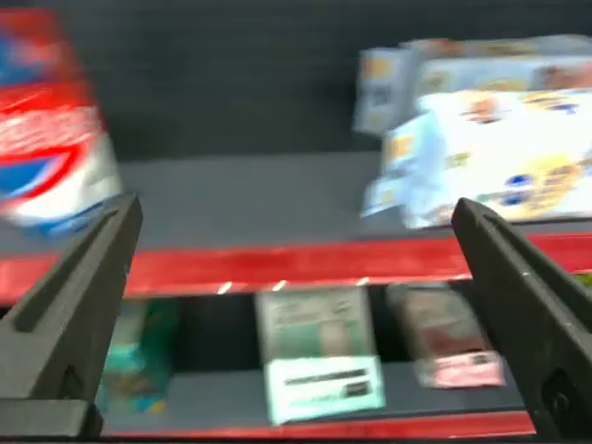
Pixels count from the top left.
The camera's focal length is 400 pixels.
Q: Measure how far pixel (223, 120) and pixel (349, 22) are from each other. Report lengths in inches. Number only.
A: 8.2
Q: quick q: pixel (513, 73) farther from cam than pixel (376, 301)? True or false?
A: False
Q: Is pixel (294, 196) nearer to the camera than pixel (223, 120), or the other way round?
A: pixel (294, 196)
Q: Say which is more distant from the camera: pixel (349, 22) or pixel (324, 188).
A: pixel (349, 22)
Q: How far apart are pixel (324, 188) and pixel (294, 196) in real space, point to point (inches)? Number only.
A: 1.4
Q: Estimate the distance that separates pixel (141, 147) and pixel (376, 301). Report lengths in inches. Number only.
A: 20.9
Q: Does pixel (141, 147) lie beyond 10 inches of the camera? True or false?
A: True
